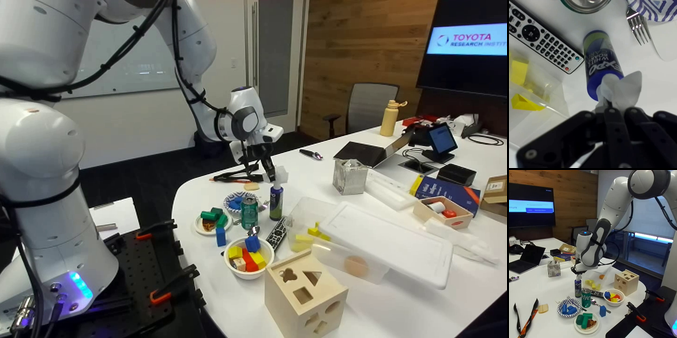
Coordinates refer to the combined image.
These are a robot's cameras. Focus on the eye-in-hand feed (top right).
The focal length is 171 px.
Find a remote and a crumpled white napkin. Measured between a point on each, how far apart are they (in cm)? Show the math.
Remote: at (530, 35), depth ≈ 28.6 cm
Crumpled white napkin: at (627, 89), depth ≈ 15.5 cm
Offset in the image plane ≈ 15.3 cm
Depth offset = 28.6 - 15.5 = 13.1 cm
Total distance = √(offset in the image plane² + depth offset²) = √(15.3² + 13.1²) = 20.1 cm
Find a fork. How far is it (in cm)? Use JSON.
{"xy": [639, 28], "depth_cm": 29.8}
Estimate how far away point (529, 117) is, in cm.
43.7
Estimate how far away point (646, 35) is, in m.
0.308
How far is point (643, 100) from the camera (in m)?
0.416
